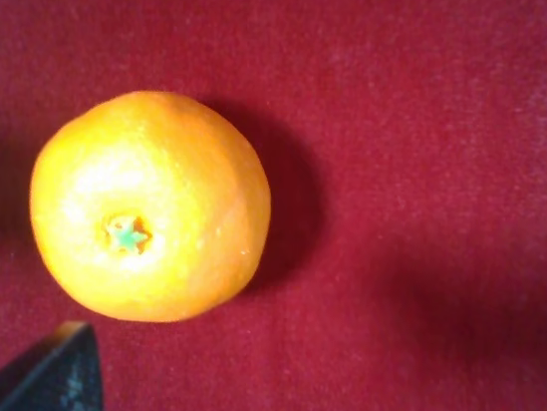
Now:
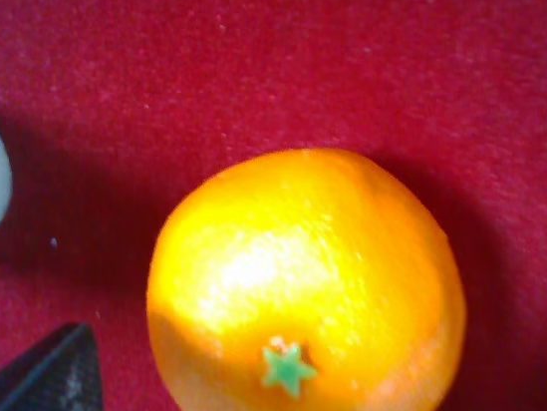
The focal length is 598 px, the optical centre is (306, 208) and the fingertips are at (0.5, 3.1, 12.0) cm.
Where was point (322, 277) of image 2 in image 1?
[140, 169]
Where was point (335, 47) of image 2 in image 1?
[163, 22]
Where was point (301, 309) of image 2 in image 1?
[129, 194]
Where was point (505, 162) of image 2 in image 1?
[303, 94]
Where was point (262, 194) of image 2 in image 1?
[97, 121]
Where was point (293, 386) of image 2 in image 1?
[133, 249]
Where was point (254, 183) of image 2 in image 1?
[93, 116]
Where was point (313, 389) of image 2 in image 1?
[147, 249]
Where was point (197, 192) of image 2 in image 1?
[57, 131]
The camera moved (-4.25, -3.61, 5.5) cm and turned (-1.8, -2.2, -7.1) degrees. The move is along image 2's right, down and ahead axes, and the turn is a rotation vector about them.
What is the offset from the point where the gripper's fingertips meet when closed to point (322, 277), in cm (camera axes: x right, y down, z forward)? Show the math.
Same point in image 1: (140, 169)
Lens distortion: small
Corrected for the turn = (140, 169) rotated by (1.8, 2.2, 7.1) degrees = (171, 132)
Disparity in x = 171 − 322 = -151 px
Pixels from centre = 171 − 306 = -135 px
Depth = (focal length × move right − pixels from centre × move ahead) / disparity = (598 × (-4.25) − (-135) × 5.5) / (-151) = (-2541.5 − (-742.5)) / (-151) = -1799 / (-151) = 11.9 cm
Right of the camera = (x − centre x) × depth / focal length = (322 − 306) × 11.9 / 598 = 0.3 cm
Down from the camera = (y − centre y) × depth / focal length = (277 − 208) × 11.9 / 598 = 1.4 cm
From the fingertips = (right, down, depth) − fingertips = (0.3, 1.4, 11.9) − (0.5, 3.1, 12.0) = (-0.2, -1.7, -0.1) cm
Would the fingertips close on that exact spot? maybe
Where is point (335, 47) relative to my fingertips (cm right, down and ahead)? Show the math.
Same point in image 1: (163, 22)
Lens distortion: small
Corrected for the turn = (163, 22) rotated by (1.8, 2.2, 7.1) degrees = (211, -12)
Disparity in x = 211 − 335 = -124 px
Pixels from centre = 211 − 306 = -95 px
Depth = (focal length × move right − pixels from centre × move ahead) / disparity = (598 × (-4.25) − (-95) × 5.5) / (-124) = (-2541.5 − (-522.5)) / (-124) = -2019 / (-124) = 16.3 cm
Right of the camera = (x − centre x) × depth / focal length = (335 − 306) × 16.3 / 598 = 0.8 cm
Down from the camera = (y − centre y) × depth / focal length = (47 − 208) × 16.3 / 598 = -4.4 cm
From the fingertips = (right, down, depth) − fingertips = (0.8, -4.4, 16.3) − (0.5, 3.1, 12.0) = (0.3, -7.5, 4.3) cm
Would the fingertips close on that exact spot? no
